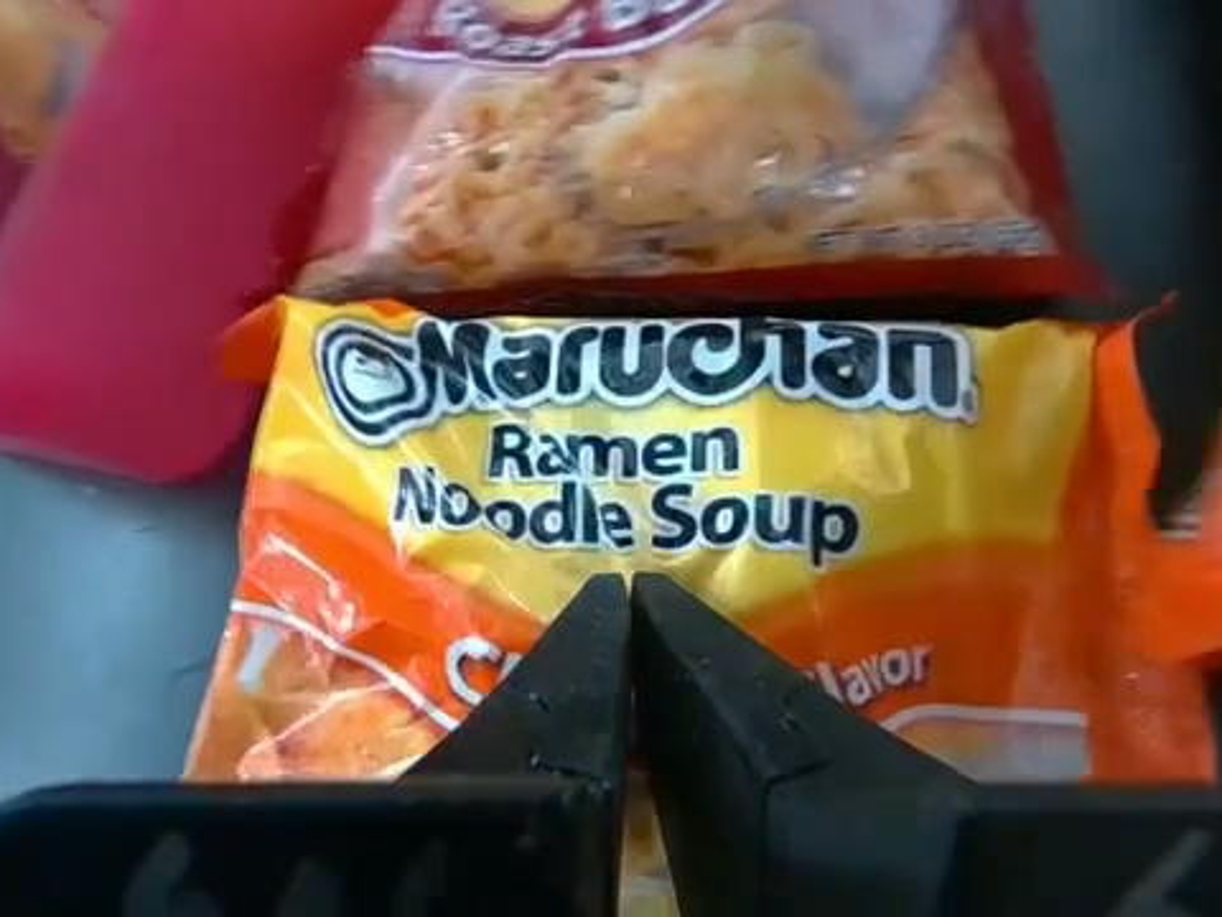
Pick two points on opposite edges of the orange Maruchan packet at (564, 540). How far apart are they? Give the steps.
True size ≈ 12.3 cm
Endpoints: (243, 540), (1103, 540)
Size in the image = 1103 − 243 = 860 px
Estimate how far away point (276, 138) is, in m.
0.191
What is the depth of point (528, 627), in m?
0.111
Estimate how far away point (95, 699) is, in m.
0.180
